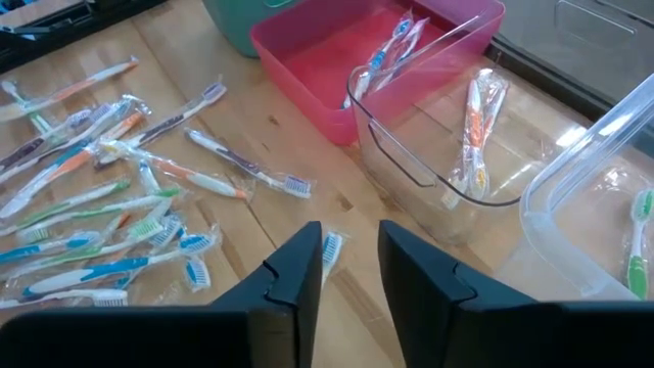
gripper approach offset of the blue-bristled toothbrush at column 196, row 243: 0.17 meters.
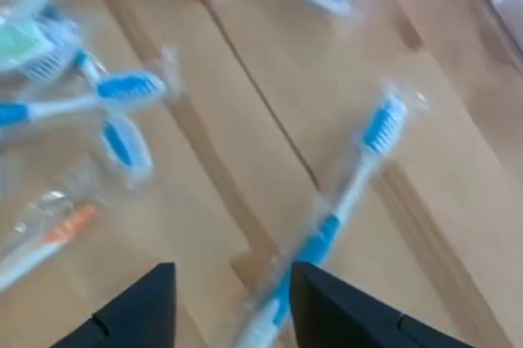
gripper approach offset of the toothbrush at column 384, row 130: 0.11 meters.
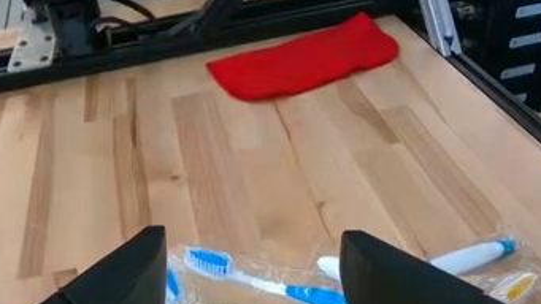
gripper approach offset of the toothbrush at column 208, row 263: 0.17 meters.
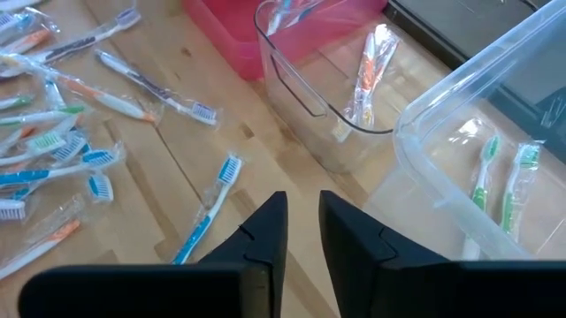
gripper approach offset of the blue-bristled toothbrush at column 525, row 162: 0.20 meters.
